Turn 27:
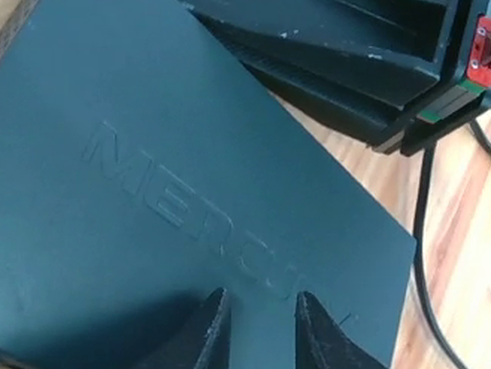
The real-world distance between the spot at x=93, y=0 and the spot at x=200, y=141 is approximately 1.7 inches.
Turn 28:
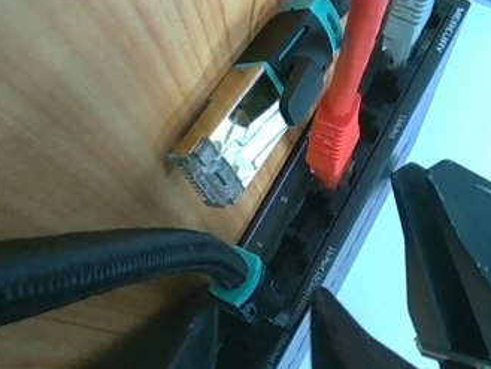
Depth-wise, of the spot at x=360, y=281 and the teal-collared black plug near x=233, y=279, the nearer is the teal-collared black plug near x=233, y=279.
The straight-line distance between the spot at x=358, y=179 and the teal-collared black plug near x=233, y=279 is 2.2 inches.
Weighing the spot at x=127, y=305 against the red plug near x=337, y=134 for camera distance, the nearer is the spot at x=127, y=305.
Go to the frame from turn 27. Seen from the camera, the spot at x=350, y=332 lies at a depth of 7.4 inches.
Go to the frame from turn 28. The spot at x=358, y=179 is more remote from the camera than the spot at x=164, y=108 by 2.9 inches.
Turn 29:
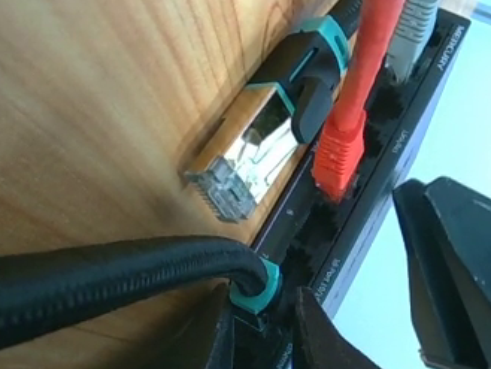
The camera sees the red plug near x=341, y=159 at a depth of 5.6 inches.
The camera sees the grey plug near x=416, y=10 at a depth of 5.9 inches.
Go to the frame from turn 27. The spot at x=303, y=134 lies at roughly 7.4 inches from the camera.
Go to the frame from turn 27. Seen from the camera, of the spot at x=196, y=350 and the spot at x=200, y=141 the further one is the spot at x=200, y=141.
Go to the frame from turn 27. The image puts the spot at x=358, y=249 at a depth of 7.8 inches.
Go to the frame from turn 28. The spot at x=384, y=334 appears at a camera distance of 20.6 inches.
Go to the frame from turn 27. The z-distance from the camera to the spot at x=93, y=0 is 5.5 inches.
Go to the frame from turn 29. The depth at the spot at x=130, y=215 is 3.4 inches.
